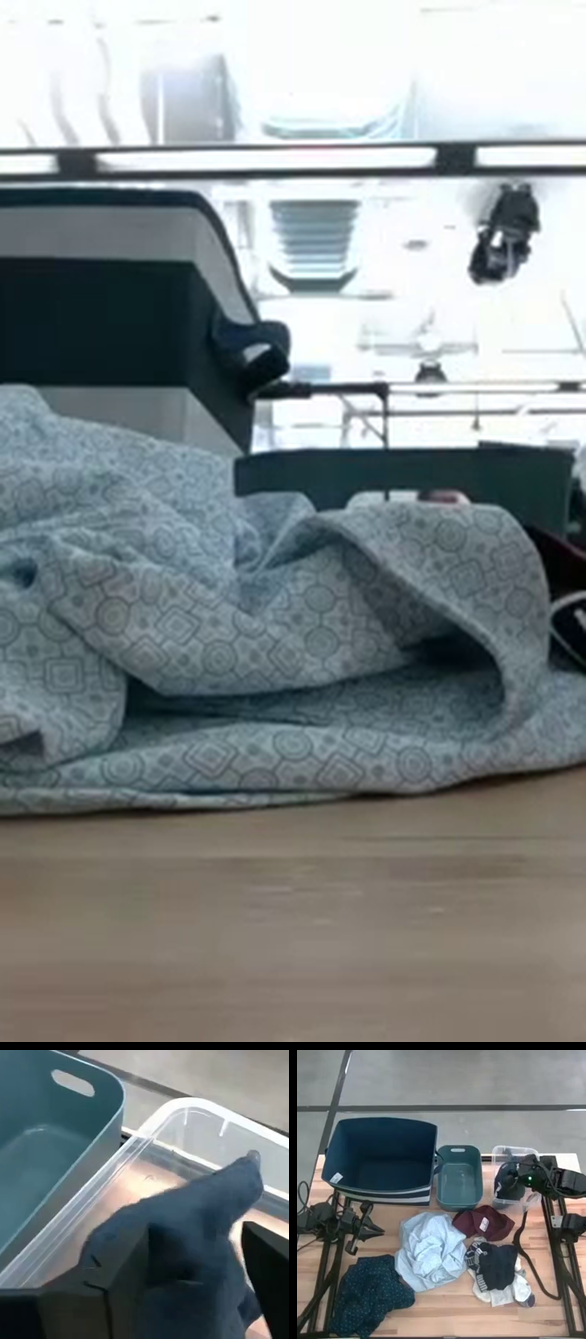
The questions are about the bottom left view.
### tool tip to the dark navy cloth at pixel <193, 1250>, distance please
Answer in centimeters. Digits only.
1.2

